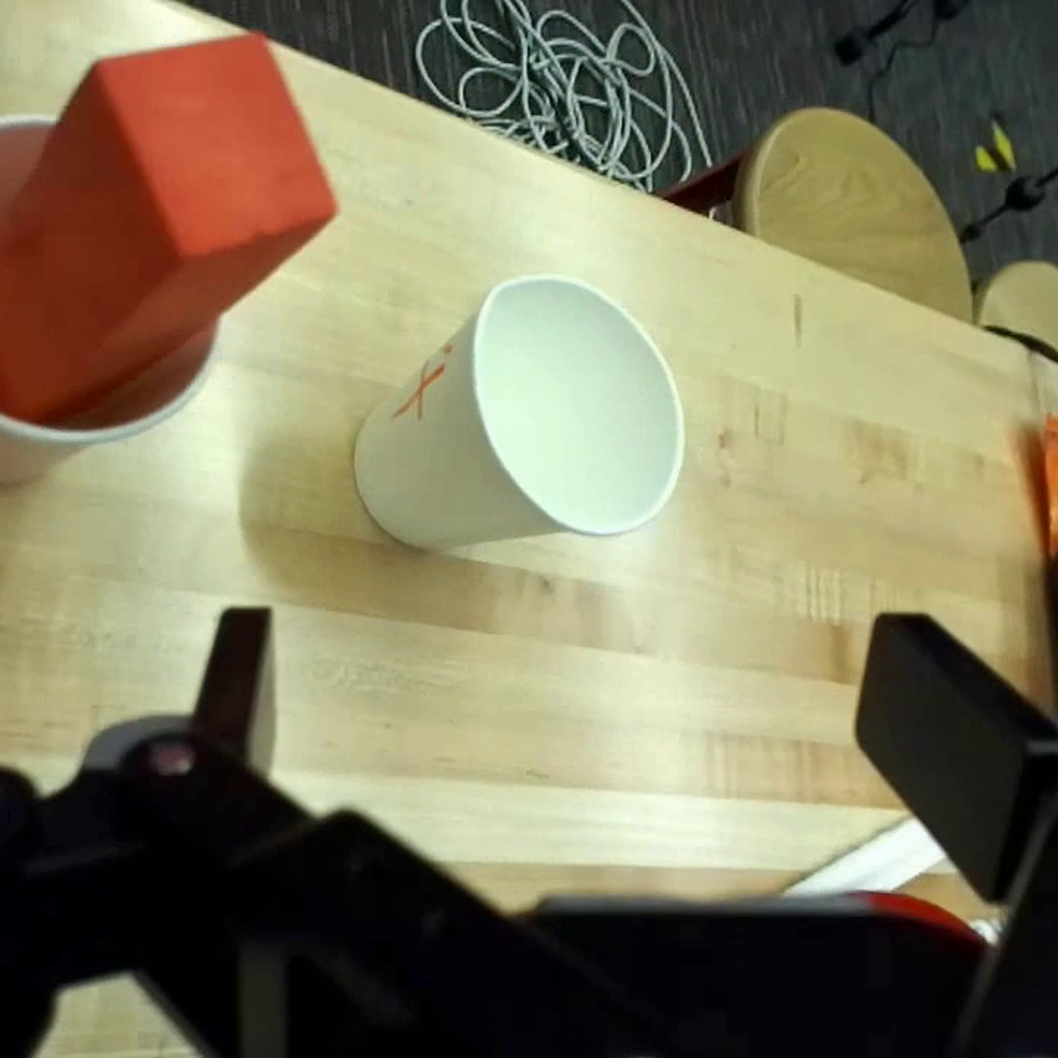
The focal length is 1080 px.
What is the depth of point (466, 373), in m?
0.305
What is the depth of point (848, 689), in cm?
49.0
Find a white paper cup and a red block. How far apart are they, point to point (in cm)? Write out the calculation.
White paper cup: at (520, 443), depth ≈ 31.0 cm
Red block: at (174, 200), depth ≈ 18.3 cm
Difference in the image plane ≈ 8.2 cm
Depth difference = 31.0 - 18.3 = 12.7 cm
Total distance = √(difference in the image plane² + depth difference²) = √(8.2² + 12.7²) = 15.1 cm
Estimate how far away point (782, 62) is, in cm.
272.0
